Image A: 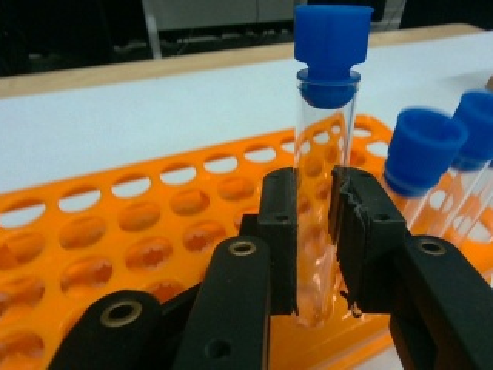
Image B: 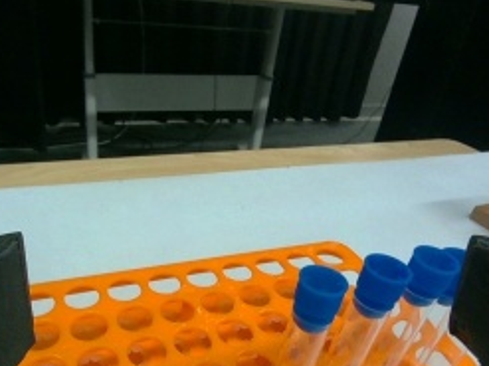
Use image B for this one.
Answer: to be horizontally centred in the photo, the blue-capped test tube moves left.
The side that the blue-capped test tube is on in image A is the right.
